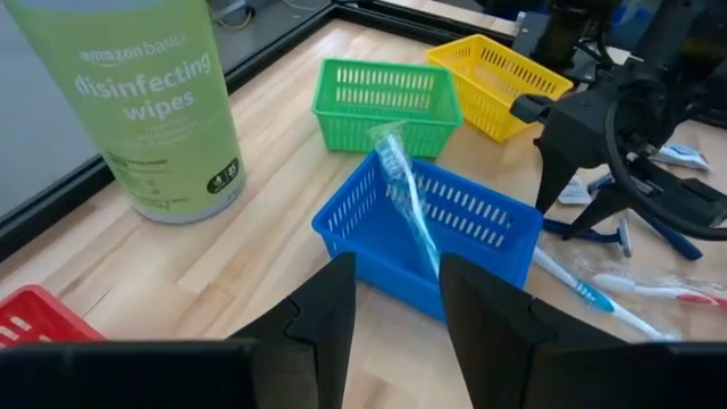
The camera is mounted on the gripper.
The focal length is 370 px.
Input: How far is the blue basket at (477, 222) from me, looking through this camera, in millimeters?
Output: around 327 millimeters
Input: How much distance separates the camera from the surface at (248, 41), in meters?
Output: around 2.34 meters
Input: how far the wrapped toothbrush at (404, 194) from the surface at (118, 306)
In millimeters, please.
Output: around 238 millimeters
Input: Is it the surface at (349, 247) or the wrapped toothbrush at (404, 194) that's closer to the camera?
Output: the surface at (349, 247)
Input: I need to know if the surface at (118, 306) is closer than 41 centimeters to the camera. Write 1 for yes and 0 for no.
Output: 1
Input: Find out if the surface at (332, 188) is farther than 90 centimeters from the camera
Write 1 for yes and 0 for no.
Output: 0
